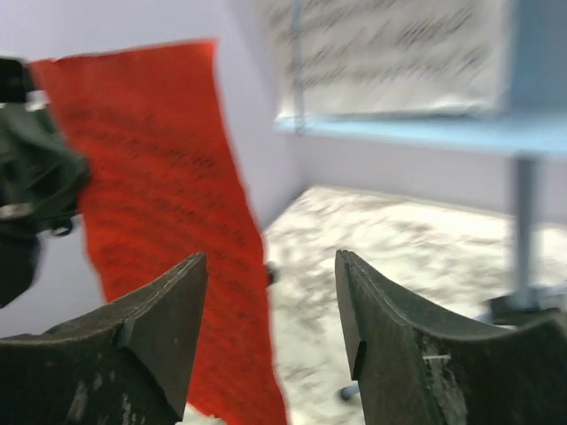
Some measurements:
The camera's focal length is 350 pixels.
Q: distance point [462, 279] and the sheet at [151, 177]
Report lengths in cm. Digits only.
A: 61.6
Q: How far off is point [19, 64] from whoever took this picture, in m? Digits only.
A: 0.311
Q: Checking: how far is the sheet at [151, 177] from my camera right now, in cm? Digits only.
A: 22.0
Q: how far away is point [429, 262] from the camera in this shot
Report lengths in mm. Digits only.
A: 708
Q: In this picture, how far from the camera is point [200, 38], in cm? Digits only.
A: 83.2
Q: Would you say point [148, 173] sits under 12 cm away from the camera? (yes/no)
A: No
